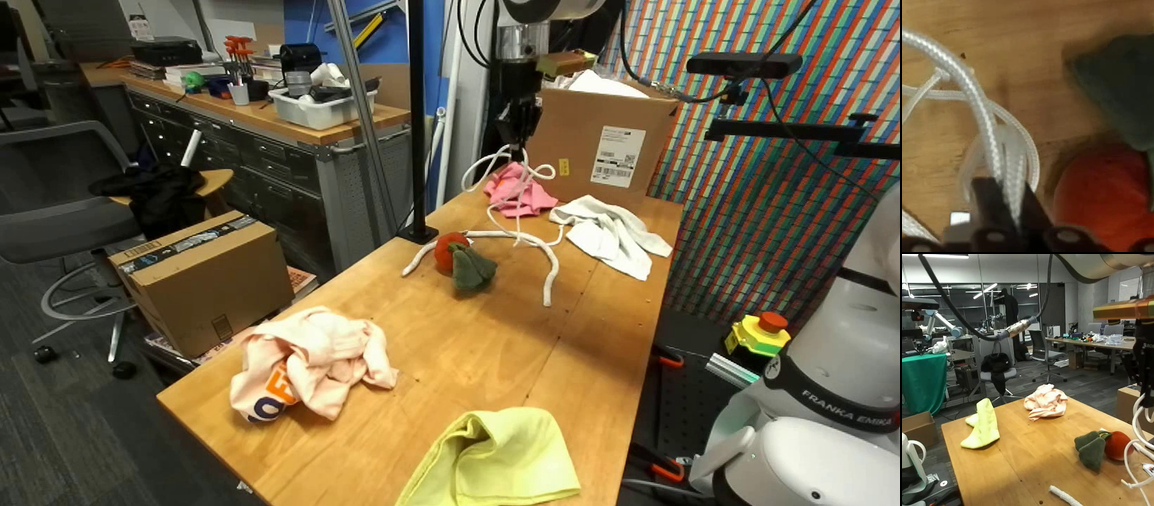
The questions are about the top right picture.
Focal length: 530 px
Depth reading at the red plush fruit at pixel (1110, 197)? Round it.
36 cm
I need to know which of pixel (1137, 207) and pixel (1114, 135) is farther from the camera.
pixel (1114, 135)
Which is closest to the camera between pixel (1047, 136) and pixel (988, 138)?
pixel (988, 138)
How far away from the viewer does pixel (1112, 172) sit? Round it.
36 cm
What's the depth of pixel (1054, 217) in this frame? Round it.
39 cm
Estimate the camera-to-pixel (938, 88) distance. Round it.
39 cm
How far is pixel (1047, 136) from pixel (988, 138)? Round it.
24 cm
